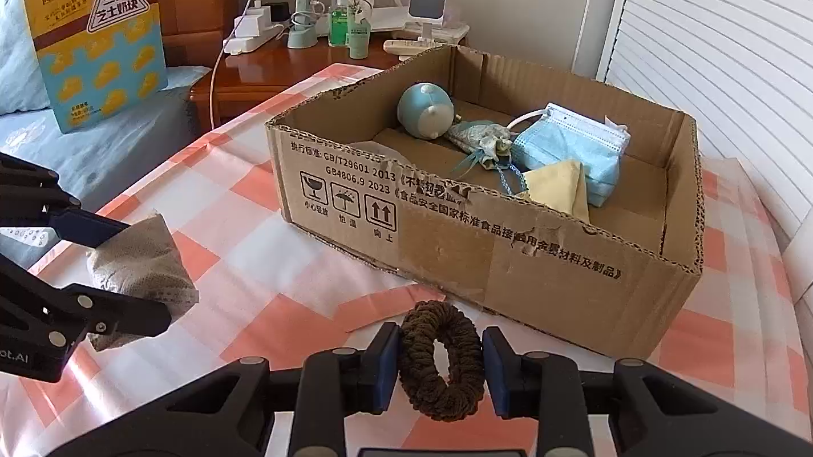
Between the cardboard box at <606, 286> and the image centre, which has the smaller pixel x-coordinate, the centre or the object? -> The centre
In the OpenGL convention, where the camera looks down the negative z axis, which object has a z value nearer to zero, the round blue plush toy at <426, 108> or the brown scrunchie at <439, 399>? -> The brown scrunchie
